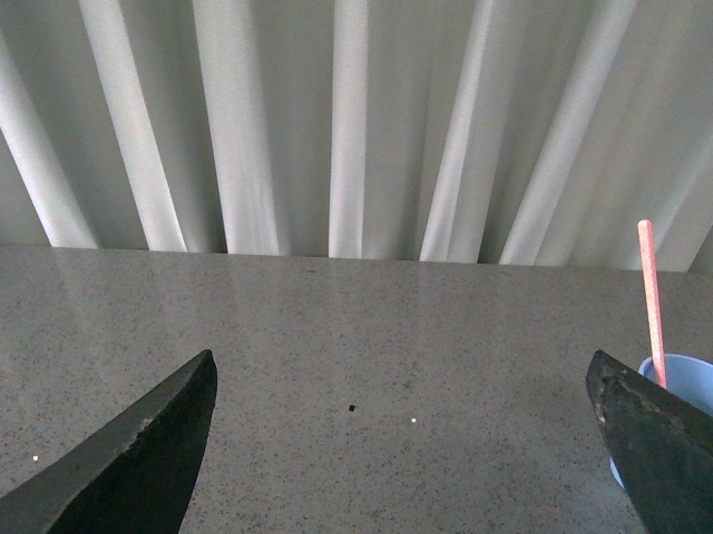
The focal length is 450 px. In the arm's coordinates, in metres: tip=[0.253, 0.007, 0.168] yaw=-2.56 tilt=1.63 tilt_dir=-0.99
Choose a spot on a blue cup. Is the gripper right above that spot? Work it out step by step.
Blue cup: at (689, 375)
Spot straight below the gripper: below the picture
Error right in the picture ≈ 0.259 m
Error up in the picture ≈ 0.191 m
Picture right, in the arm's axes = (cos(yaw), sin(yaw)) = (cos(-2.56), sin(-2.56)) = (-0.836, -0.549)
Picture up, in the arm's axes = (-sin(yaw), cos(yaw)) = (0.549, -0.836)
Move = error right × picture right + error up × picture up = 0.259 × (-0.836, -0.549) + 0.191 × (0.549, -0.836) = (-0.112, -0.302) m
Goal = tip + move = (0.253, 0.007) + (-0.112, -0.302) = (0.141, -0.295) m
Distance to move = √((-0.112)² + (-0.302)²) = 0.322 m
Lined up (within 0.02 m)? 0.322 ≥ 0.02, so no
